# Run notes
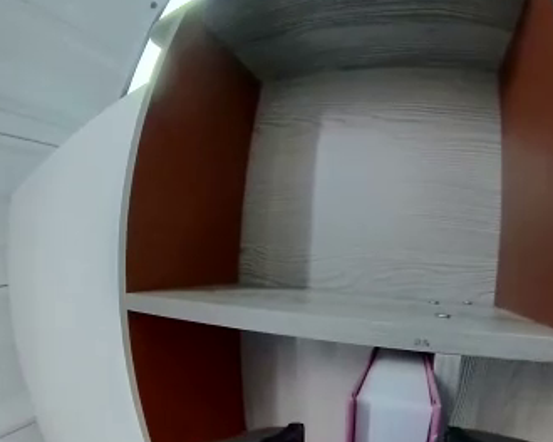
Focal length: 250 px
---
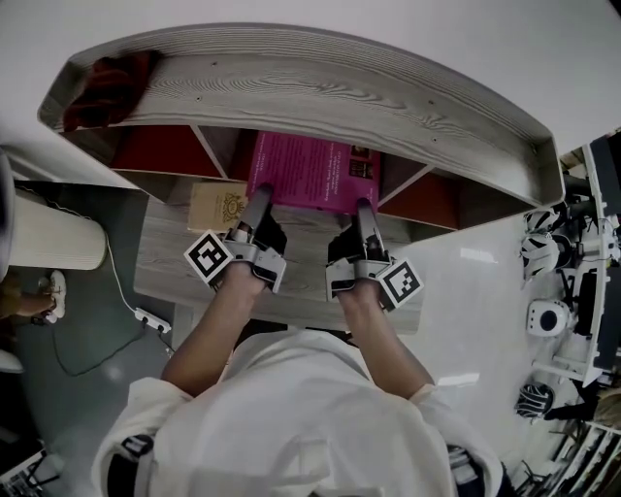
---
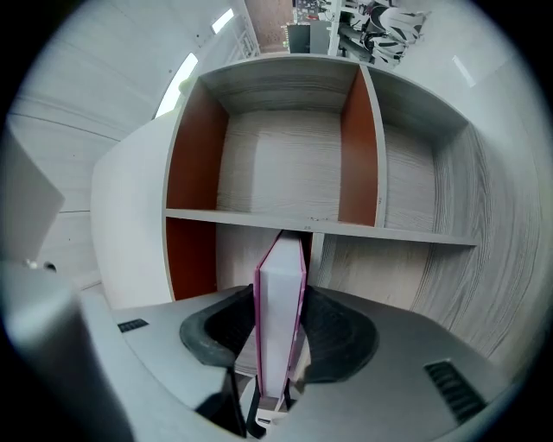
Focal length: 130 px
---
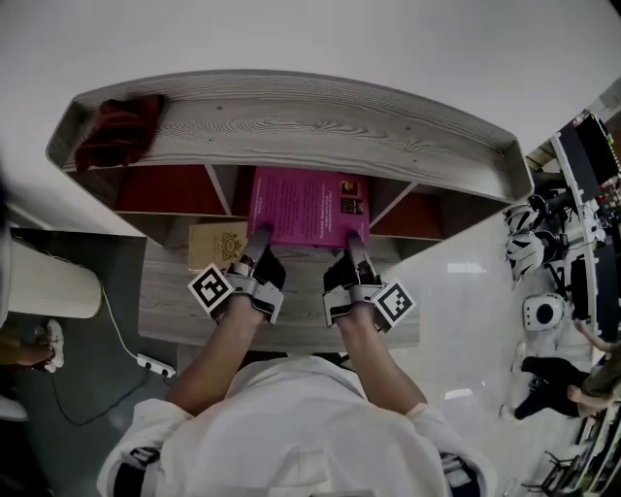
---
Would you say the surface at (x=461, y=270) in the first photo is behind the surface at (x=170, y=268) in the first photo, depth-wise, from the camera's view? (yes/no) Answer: No.
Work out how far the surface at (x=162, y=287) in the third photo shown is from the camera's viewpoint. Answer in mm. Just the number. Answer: 315
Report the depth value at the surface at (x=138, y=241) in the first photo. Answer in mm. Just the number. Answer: 230
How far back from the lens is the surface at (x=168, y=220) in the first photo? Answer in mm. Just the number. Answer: 253
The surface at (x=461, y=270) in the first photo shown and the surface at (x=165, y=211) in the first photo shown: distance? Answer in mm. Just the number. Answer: 283
